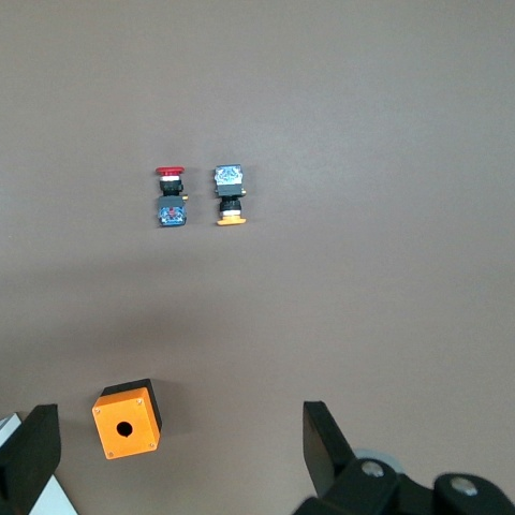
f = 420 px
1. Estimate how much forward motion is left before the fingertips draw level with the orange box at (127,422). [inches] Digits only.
14.8
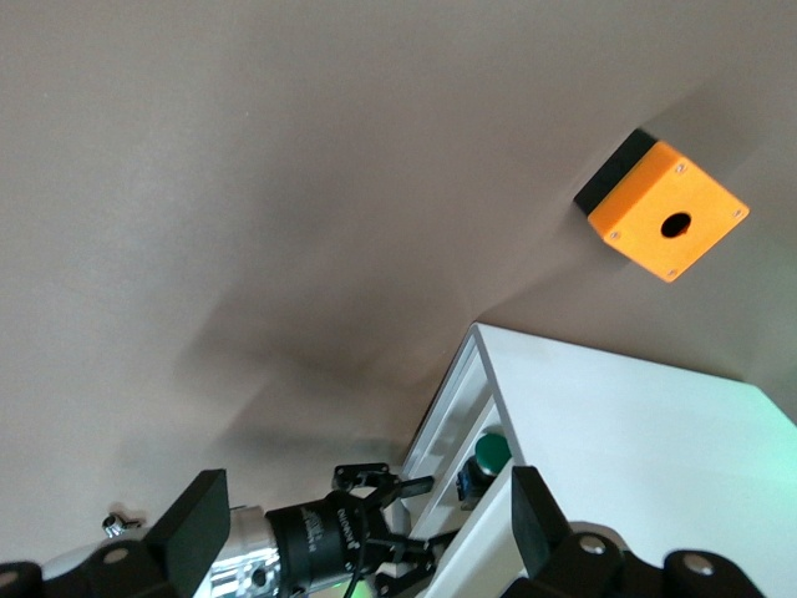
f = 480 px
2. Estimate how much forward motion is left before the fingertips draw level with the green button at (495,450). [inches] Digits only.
9.9
